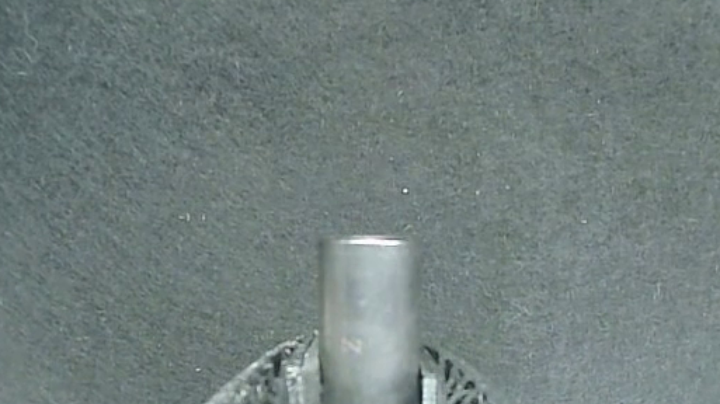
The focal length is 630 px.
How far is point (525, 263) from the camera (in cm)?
20.1
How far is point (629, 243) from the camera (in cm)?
19.9
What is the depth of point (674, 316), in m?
0.205
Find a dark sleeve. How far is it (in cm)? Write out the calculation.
Position in the image: (365, 330)
Edge pixels: (319, 340), (420, 340)
Span in pixels = 420 - 319 = 101 px
True span ≈ 1.8 cm
Distance from the camera = focal length * true span / span in pixels = 630 * 1.8 / 101 = 11.2 cm
